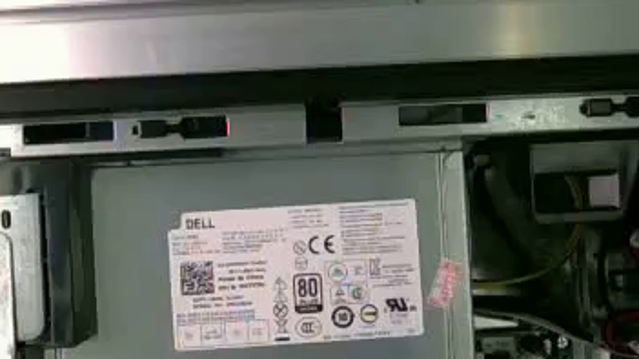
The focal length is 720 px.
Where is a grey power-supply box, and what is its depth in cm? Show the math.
Position in the image: (266, 279)
Opposite edges: (97, 288), (466, 268)
Apparent span = sqrt((466 - 97)^2 + (288 - 268)^2) = 370 px
True span ≈ 11.4 cm
Depth = focal length * true span / apparent span = 720 * 11.4 / 370 = 22.2 cm
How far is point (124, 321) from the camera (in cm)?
22.1
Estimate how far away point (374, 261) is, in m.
0.223
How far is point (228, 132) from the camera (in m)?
0.214
